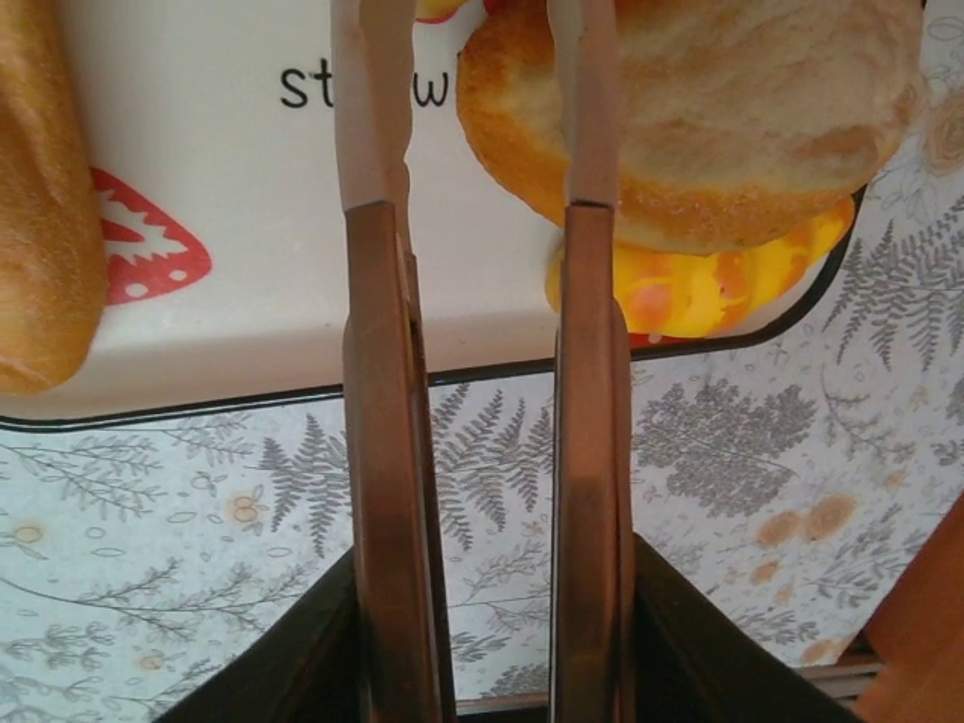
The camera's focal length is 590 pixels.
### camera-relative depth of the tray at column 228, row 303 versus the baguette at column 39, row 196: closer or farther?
Farther

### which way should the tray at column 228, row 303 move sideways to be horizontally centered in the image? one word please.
Right

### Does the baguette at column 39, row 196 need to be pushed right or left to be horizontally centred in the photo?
Right

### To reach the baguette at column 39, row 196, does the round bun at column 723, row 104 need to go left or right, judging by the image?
Left

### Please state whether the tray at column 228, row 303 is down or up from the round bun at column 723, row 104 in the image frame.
Down

